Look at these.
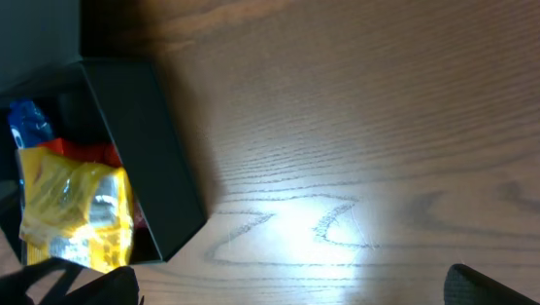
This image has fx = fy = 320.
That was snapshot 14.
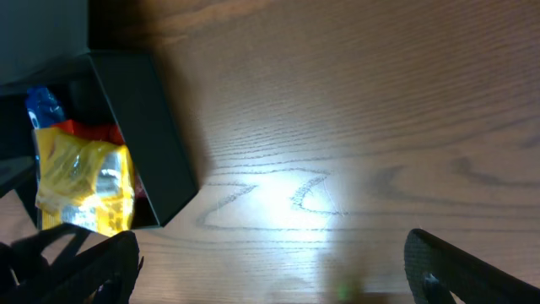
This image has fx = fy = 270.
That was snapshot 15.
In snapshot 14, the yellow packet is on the left.
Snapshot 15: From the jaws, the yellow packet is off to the left as seen in the photo.
